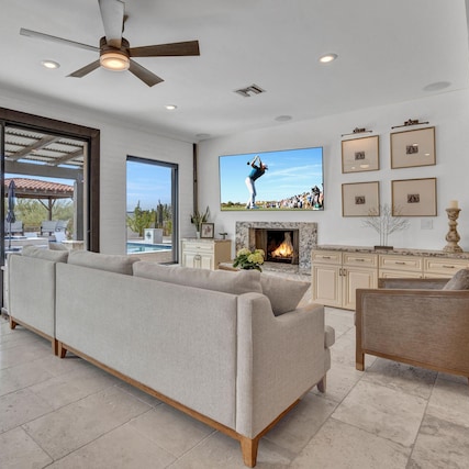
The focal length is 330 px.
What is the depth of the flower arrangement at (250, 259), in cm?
357.4
